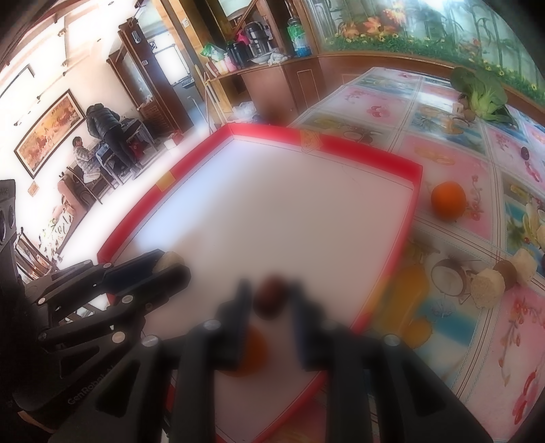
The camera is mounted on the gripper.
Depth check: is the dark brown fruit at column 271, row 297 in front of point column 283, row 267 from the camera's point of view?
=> Yes
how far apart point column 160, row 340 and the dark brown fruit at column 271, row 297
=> 6 cm
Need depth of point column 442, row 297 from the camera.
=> 10 cm
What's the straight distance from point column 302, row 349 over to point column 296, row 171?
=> 17 cm
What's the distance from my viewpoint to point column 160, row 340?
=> 7 cm
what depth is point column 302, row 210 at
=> 18 cm
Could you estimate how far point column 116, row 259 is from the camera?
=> 21 cm
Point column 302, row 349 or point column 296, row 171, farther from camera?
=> Point column 296, row 171
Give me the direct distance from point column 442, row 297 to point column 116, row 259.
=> 33 cm
